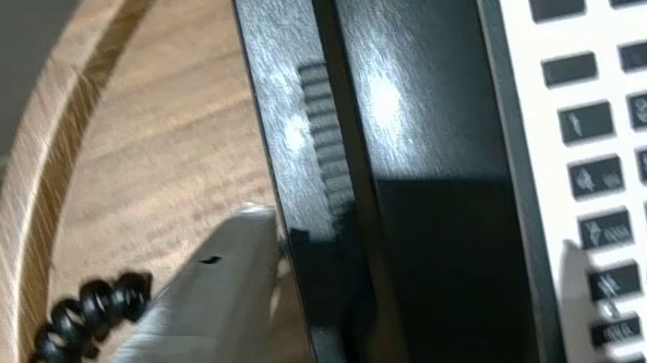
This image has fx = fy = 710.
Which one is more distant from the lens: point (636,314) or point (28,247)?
My answer is point (28,247).

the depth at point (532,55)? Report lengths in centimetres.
Around 18.8 centimeters.

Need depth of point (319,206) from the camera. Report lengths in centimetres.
Looks like 19.1 centimeters.

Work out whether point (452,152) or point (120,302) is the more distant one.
Looks like point (120,302).

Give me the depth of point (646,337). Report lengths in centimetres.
Point (646,337) sits about 18.9 centimeters away.

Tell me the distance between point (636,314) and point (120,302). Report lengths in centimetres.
Somewhere around 15.5 centimeters.

